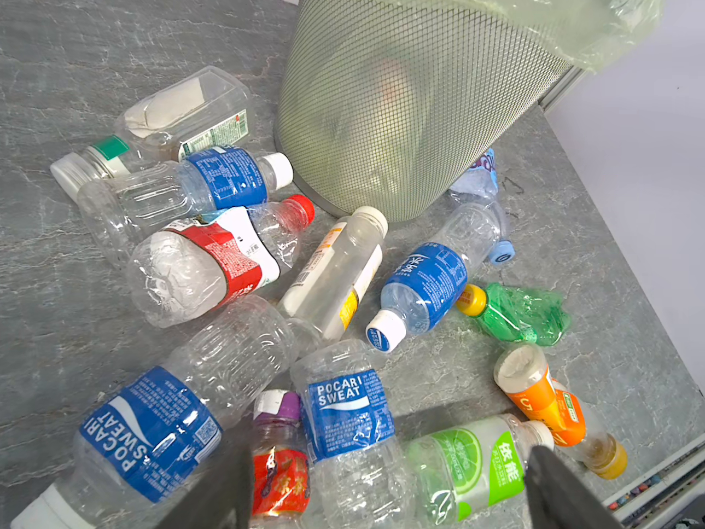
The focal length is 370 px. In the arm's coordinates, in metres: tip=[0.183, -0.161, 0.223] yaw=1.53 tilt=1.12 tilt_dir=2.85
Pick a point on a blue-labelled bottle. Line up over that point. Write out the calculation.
Blue-labelled bottle: at (423, 288)
Where the gripper would land: (230, 509)
Offset right in the image ~ 0.125 m
Offset up in the image ~ 0.159 m
Image right, in the arm's axes = (cos(yaw), sin(yaw)) = (cos(1.53), sin(1.53)) = (0.041, 0.999)
Image up, in the arm's axes = (-sin(yaw), cos(yaw)) = (-0.999, 0.041)
Move = offset right * image right + offset up * image up = 0.125 * (0.041, 0.999) + 0.159 * (-0.999, 0.041) = (-0.154, 0.131) m
Target = tip + move = (0.183, -0.161) + (-0.154, 0.131) = (0.029, -0.030) m
Length of the move = sqrt((-0.154)**2 + 0.131**2) = 0.202 m
Lined up before moving (within 0.02 m)? 0.202 >= 0.02, so no
